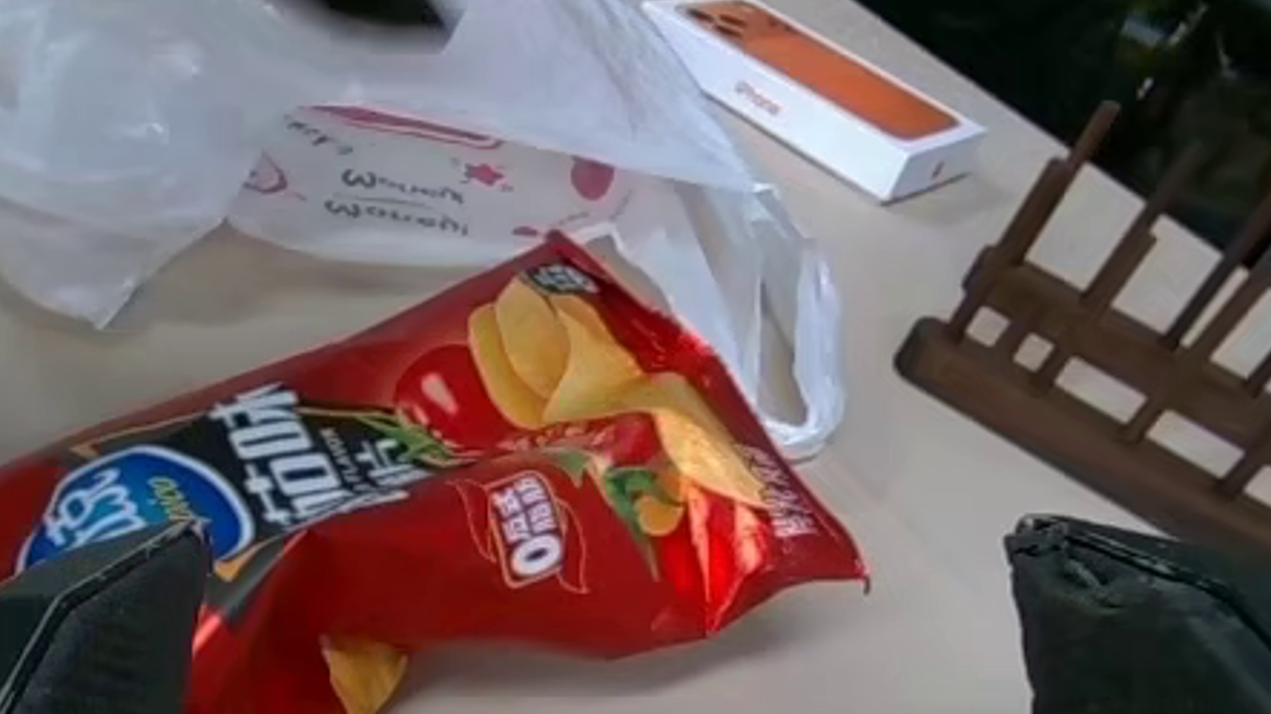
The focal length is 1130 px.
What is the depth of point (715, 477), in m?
0.258
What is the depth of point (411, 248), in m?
0.387
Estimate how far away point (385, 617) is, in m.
0.222
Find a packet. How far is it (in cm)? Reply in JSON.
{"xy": [529, 465], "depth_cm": 24.1}
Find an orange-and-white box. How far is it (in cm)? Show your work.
Pixel: (816, 96)
Endpoints: (646, 2), (956, 177)
Apparent size = √((956 - 646)² + (177 - 2)²) = 356 px
True size ≈ 18.6 cm
Depth = focal length · true size / apparent size = 1130 · 18.6 / 356 = 59.0 cm
